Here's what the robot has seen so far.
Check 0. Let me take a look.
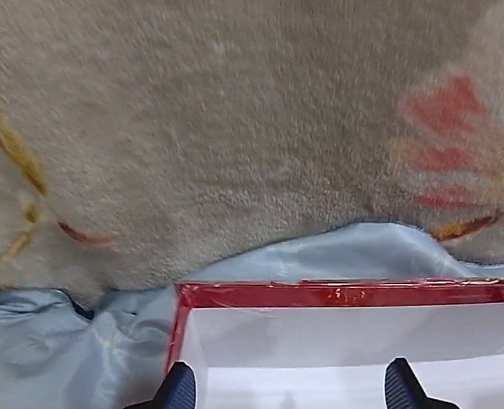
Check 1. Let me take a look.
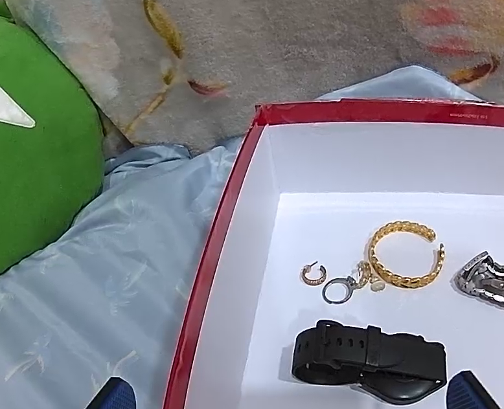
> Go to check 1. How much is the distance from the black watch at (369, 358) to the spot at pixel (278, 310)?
82 mm
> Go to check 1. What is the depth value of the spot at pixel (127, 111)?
438 mm
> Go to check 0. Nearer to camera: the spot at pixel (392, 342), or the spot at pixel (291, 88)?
the spot at pixel (291, 88)
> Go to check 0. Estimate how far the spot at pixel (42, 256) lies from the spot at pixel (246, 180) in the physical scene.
175 mm
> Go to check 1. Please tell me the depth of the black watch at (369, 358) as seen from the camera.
208 mm
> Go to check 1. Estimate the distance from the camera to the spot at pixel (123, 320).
287 mm
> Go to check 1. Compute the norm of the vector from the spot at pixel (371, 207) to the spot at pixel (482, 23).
198 mm
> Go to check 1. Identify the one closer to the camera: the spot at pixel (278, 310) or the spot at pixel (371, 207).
the spot at pixel (278, 310)
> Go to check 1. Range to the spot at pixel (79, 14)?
349 mm
